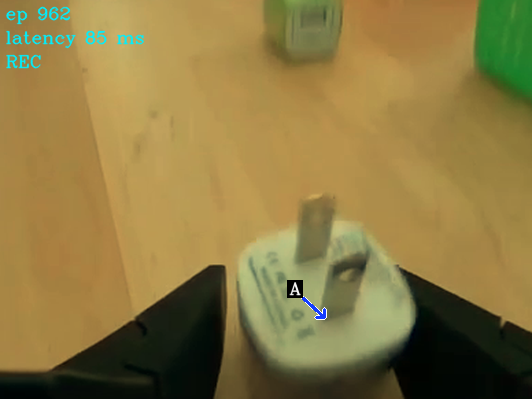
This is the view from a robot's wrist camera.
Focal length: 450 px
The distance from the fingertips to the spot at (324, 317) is 33 millimeters.
